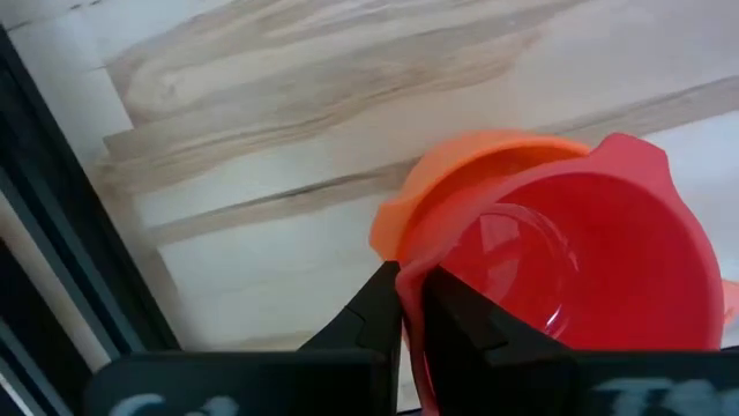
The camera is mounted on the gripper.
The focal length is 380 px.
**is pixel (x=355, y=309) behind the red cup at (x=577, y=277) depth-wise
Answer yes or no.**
no

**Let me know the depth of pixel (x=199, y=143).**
16.0 cm

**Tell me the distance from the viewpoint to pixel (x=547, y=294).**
13.1 cm

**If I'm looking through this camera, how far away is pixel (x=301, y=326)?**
19.3 cm

